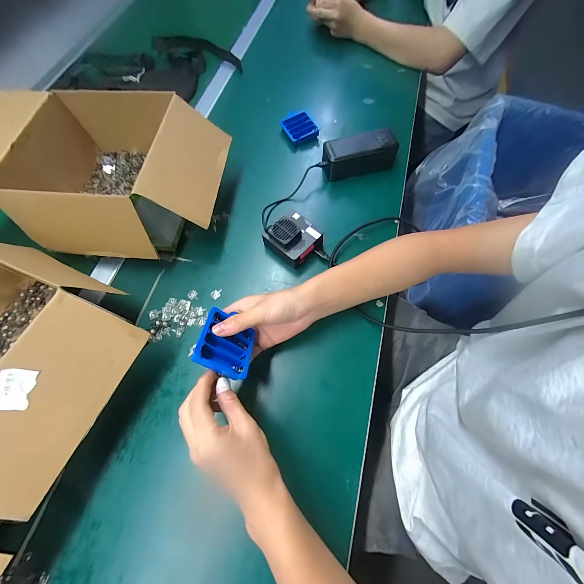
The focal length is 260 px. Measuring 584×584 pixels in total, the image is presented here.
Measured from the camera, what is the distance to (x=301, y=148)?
0.554m

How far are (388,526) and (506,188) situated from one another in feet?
2.603

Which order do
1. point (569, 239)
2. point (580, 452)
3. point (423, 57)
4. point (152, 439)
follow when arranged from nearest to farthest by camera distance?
point (580, 452), point (569, 239), point (152, 439), point (423, 57)

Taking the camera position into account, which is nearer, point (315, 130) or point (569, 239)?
point (569, 239)

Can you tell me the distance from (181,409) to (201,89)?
2.519 feet

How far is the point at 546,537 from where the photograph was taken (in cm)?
17.3

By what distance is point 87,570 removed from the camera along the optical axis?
302 millimetres

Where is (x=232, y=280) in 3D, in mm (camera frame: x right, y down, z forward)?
(-98, -19, 439)

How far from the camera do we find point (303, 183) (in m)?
0.500

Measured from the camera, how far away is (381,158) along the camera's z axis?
1.607ft

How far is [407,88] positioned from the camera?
0.622 metres

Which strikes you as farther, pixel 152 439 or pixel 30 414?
pixel 152 439

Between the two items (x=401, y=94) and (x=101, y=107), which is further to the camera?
(x=401, y=94)

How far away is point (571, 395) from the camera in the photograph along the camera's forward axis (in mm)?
196

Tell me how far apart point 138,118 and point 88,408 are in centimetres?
48.0

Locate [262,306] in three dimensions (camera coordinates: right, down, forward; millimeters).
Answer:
(-36, 18, 316)

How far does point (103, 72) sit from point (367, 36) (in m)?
0.695

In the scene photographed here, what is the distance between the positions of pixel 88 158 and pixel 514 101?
2.783 feet

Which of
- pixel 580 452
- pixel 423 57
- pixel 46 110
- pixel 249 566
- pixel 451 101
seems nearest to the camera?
pixel 580 452

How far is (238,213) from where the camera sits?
494 millimetres

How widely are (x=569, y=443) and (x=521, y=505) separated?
5.8cm

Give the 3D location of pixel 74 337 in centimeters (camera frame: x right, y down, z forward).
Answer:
(-24.2, 5.0, 29.4)

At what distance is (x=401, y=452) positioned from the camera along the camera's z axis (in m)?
0.426
